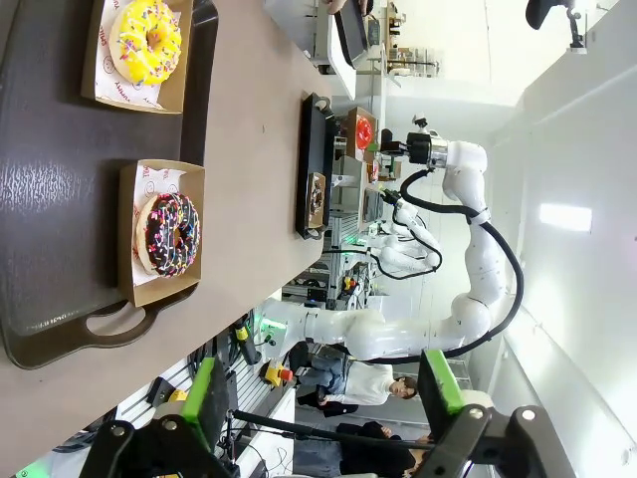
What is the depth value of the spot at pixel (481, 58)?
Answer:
The estimated depth of the spot at pixel (481, 58) from the camera is 3.99 meters.
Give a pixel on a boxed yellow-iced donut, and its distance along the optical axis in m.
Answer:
(150, 41), 0.29 meters
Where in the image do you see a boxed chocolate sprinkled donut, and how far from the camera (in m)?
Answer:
(167, 234), 0.35 meters
